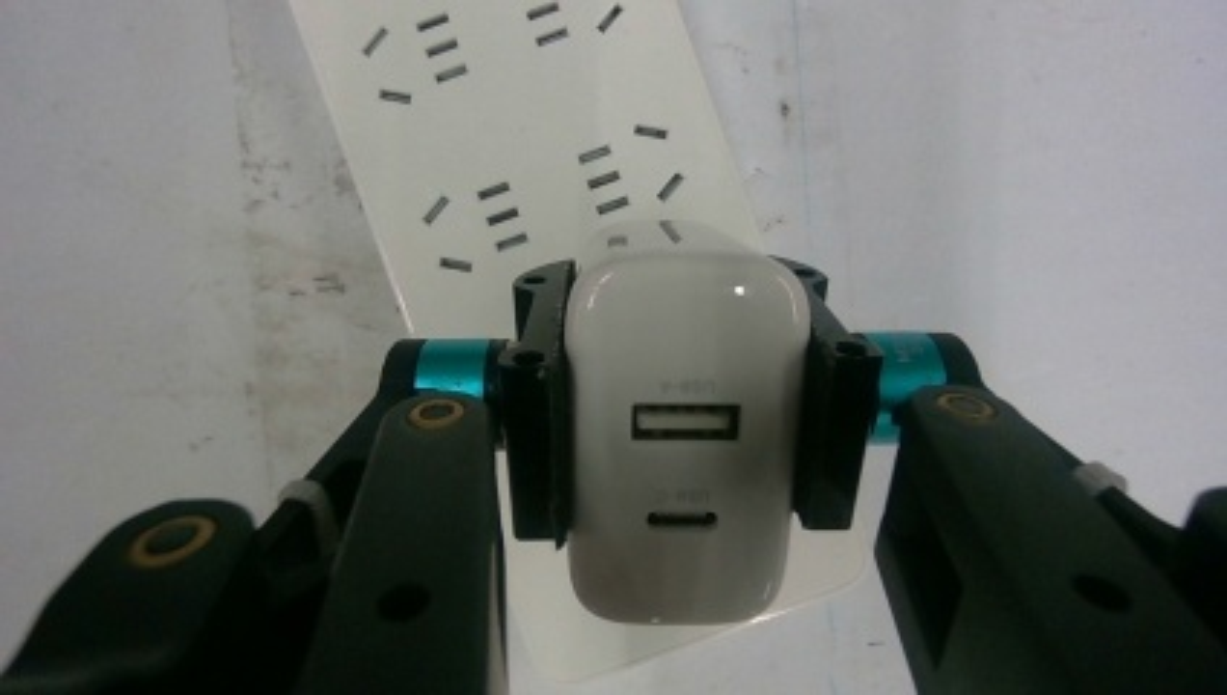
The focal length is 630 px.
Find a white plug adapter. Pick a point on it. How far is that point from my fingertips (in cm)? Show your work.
Where the fingertips would meet: at (662, 383), depth ≈ 11.2 cm
White plug adapter: at (687, 311), depth ≈ 8.5 cm
Ahead = object depth − fingertip depth = 8.5 − 11.2 = -2.7 cm
Right of the fingertips ≈ 0.1 cm
Down from the fingertips ≈ -1.1 cm
Distance = √(ahead² + right² + down²) = √((-2.7)² + 0.1² + (-1.1)²) = 2.9 cm
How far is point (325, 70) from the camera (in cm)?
14.8
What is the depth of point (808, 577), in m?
0.15
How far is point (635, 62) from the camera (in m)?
0.15
